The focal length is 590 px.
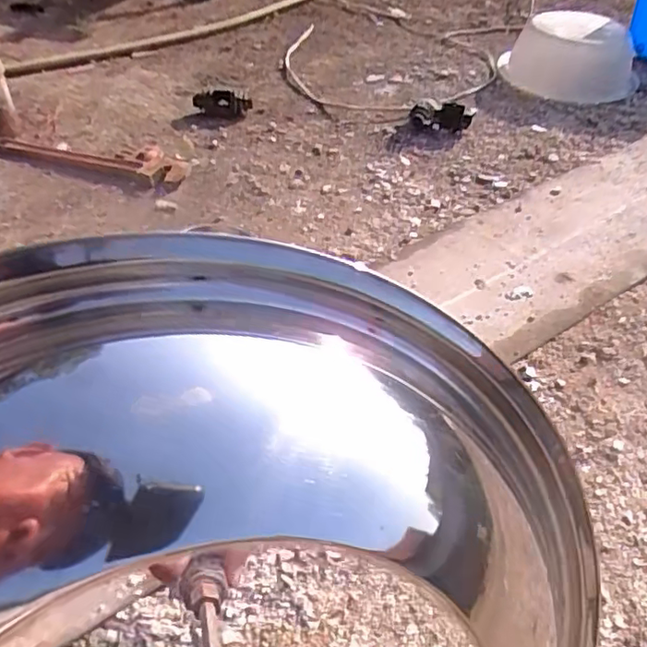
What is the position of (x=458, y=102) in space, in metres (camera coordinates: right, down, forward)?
(0.295, -0.465, 1.331)

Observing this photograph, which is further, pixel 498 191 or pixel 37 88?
pixel 37 88

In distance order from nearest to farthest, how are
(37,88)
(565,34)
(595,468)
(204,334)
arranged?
(204,334)
(595,468)
(565,34)
(37,88)

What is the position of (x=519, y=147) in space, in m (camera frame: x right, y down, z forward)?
(0.407, -0.355, 1.252)

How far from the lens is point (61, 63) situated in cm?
173.2

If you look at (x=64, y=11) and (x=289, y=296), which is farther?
(x=64, y=11)

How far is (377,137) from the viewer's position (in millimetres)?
1376

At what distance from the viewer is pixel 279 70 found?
1659mm

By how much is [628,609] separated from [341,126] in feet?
3.816

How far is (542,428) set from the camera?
20.1cm

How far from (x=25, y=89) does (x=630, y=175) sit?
1.411 metres

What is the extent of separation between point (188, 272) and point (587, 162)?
3.949 ft

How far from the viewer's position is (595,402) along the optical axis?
0.770 meters

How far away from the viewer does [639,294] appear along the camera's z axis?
908 millimetres

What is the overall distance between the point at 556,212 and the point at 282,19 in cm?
131.4

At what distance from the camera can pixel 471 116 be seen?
130.7cm

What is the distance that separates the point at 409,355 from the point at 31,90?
1.674 m

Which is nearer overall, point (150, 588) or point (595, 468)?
point (150, 588)

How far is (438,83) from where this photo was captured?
148.5 cm

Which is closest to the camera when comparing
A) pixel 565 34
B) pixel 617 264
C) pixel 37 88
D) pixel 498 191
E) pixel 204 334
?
pixel 204 334

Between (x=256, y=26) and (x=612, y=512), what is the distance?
167.7 centimetres

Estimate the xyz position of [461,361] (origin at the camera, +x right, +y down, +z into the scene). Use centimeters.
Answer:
(4.5, 1.3, 19.0)

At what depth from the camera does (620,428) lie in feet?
2.405
